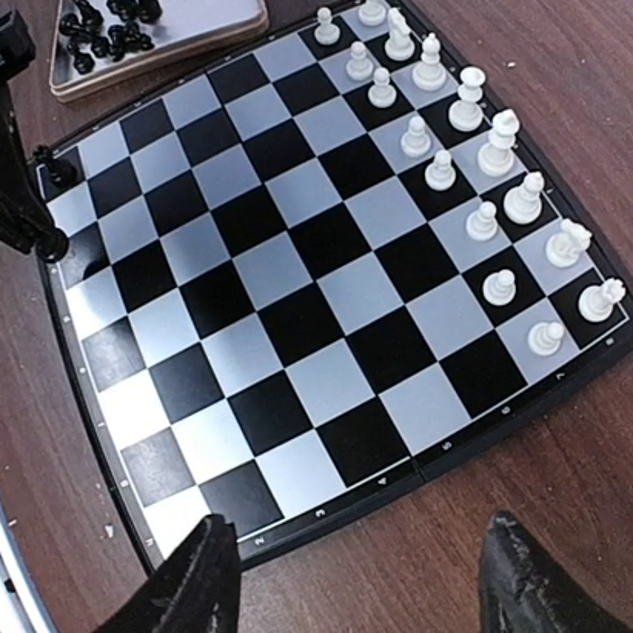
shift to point the fingers at the metal tray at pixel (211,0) - Left by 11 cm, then up by 13 cm
jaws-to-pawn at pixel (382,93) translation - Right by 2 cm, then up by 6 cm, then forward by 24 cm
fingertip distance (the black-and-grey checked chessboard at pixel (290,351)) - 15 cm
the metal tray ahead of fingertips along the approach axis - 34 cm
